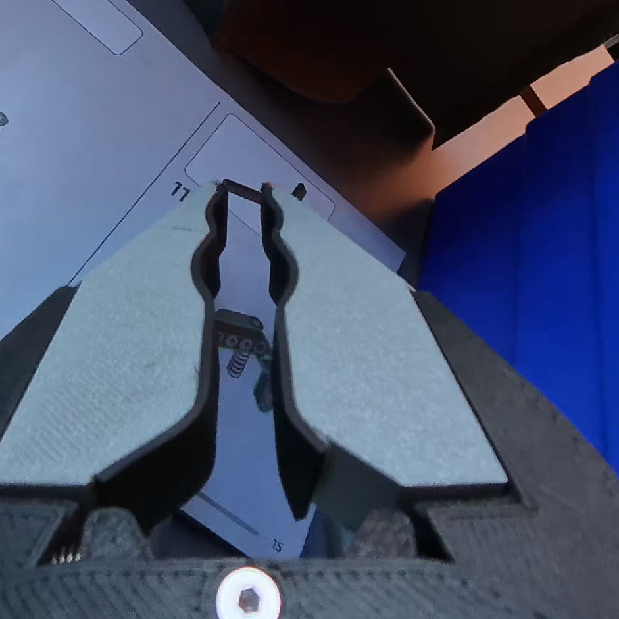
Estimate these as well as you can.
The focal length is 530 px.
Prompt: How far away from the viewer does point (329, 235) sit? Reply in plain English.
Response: Point (329, 235) lies at roughly 11.1 cm from the camera.

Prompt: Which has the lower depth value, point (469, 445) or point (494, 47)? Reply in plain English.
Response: Of point (494, 47) and point (469, 445), the one nearer the lens is point (469, 445).

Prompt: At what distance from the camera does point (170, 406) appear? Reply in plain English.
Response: The camera is separated from point (170, 406) by 7.4 cm.

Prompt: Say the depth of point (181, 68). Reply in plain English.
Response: Point (181, 68) is at a depth of 17.7 cm.

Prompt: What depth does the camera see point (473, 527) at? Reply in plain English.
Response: Point (473, 527) lies at roughly 6.7 cm from the camera.

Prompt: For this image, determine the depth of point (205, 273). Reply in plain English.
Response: Along the camera's viewing axis, point (205, 273) is 10.3 cm out.

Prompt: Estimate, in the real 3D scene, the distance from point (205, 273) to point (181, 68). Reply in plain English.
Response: The Euclidean distance from point (205, 273) to point (181, 68) measures 11.3 cm.

